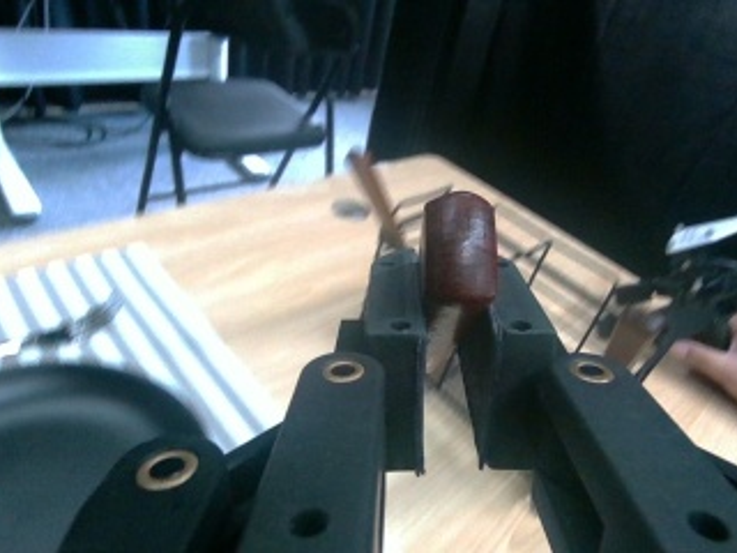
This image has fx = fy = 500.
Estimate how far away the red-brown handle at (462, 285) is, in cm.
8.3
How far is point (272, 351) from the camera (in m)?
0.424
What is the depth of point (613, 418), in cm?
6.2
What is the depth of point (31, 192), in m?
1.469
